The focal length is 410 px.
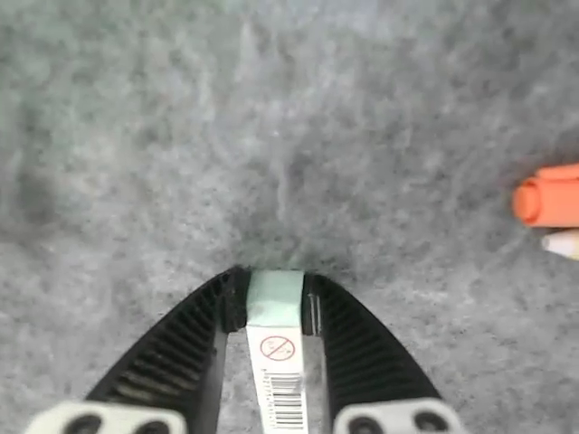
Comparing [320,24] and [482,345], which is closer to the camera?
[320,24]

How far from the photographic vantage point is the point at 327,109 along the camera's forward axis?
92 millimetres

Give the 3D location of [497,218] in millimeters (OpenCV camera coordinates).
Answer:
(51, 0, 106)

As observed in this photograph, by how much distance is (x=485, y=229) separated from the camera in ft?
0.353

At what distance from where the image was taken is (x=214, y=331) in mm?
100

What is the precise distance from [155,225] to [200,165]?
2.4 cm

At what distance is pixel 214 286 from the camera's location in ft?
0.375

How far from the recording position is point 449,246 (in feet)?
0.364

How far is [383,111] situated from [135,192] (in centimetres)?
6.5

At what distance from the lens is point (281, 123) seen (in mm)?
94

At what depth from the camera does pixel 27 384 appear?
153 millimetres

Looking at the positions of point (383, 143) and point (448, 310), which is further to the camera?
point (448, 310)

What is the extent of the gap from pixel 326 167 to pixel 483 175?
38 mm

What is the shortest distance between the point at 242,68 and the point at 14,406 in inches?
6.49

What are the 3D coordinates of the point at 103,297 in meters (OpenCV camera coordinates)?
(-0.060, 0.025, 0.126)

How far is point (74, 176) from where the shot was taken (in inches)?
4.08

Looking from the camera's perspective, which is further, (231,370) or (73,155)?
(231,370)
